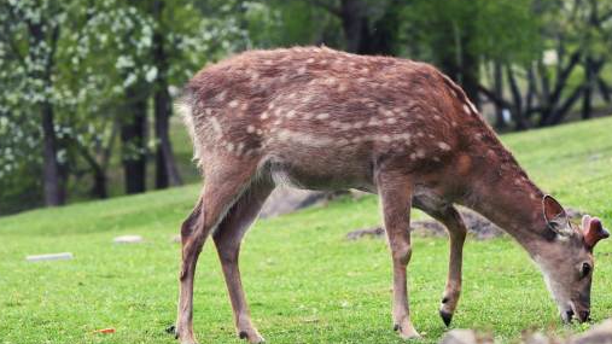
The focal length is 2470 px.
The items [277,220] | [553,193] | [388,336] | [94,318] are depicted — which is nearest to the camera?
[388,336]

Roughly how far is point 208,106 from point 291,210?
91.4 ft

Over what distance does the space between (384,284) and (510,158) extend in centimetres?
725

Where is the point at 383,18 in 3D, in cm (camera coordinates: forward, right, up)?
(7345, 230, 456)

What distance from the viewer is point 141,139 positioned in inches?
3150

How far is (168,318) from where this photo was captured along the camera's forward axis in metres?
24.8

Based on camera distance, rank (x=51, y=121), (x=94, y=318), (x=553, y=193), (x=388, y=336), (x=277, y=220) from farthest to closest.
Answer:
(x=51, y=121) → (x=277, y=220) → (x=553, y=193) → (x=94, y=318) → (x=388, y=336)

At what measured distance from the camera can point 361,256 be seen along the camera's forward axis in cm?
3453

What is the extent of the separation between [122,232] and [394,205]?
30.8m

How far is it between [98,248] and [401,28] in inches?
1488

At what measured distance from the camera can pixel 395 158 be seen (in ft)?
67.4

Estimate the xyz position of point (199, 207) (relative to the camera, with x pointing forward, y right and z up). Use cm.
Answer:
(2162, -93, -31)

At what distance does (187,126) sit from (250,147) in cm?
145

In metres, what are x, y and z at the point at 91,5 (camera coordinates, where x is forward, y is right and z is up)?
(70.24, -6.10, 4.73)

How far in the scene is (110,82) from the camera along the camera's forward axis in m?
70.6

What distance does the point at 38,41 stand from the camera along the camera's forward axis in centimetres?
6964

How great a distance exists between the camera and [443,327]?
70.2ft

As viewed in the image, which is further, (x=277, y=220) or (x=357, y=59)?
(x=277, y=220)

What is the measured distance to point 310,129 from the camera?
20874 millimetres

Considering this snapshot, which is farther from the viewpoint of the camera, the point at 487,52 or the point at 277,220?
the point at 487,52

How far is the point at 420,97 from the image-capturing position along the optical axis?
2089 cm

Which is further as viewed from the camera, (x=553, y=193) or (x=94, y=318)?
(x=553, y=193)

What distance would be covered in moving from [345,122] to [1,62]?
4933 centimetres
